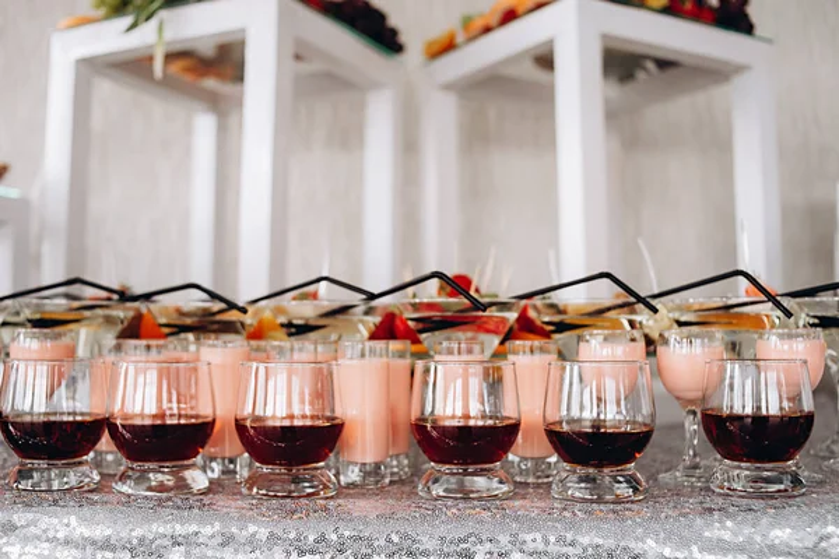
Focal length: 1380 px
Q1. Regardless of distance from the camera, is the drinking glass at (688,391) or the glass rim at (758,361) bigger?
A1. the drinking glass

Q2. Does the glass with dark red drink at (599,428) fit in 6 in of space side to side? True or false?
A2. true

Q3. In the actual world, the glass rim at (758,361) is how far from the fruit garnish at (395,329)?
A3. approximately 11.4 in

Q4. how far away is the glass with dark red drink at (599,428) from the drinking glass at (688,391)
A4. approximately 4.7 in

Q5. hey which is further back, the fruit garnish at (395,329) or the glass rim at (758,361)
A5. the fruit garnish

